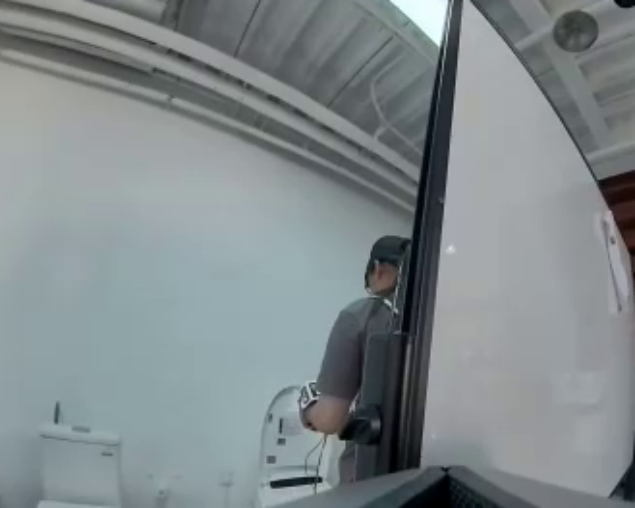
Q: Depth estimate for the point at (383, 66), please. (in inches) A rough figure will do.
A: Roughly 72 in.
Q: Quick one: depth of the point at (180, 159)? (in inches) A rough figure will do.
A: Somewhere near 83 in.
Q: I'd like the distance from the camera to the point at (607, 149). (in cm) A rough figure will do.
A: 126 cm from the camera.
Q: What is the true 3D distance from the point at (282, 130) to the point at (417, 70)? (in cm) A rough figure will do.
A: I'd say 106 cm.
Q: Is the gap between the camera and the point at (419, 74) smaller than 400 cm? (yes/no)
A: yes
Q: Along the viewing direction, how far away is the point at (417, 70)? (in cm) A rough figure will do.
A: I'd estimate 174 cm.
